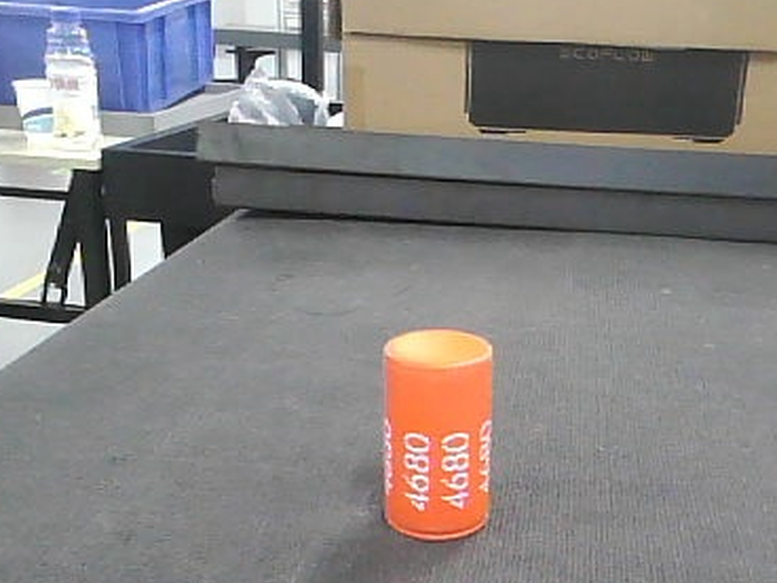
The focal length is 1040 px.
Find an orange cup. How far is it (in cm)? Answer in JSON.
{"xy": [440, 370], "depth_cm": 40.7}
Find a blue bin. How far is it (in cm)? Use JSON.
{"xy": [148, 32], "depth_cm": 151.4}
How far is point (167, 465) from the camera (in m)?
0.492
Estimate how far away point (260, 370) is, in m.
0.605
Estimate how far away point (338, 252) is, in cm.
84.5
